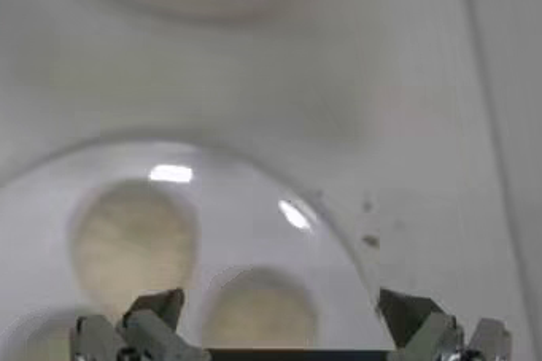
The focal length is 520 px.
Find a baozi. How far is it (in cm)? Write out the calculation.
Pixel: (256, 309)
Edges: (209, 307), (315, 307)
Size in pixels = 315 - 209 = 106 px
Real size ≈ 7.6 cm
Depth = focal length × real size / size in pixels = 520 × 7.6 / 106 = 37.3 cm
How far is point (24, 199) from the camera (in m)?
0.331
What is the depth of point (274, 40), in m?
0.407
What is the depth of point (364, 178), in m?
0.405
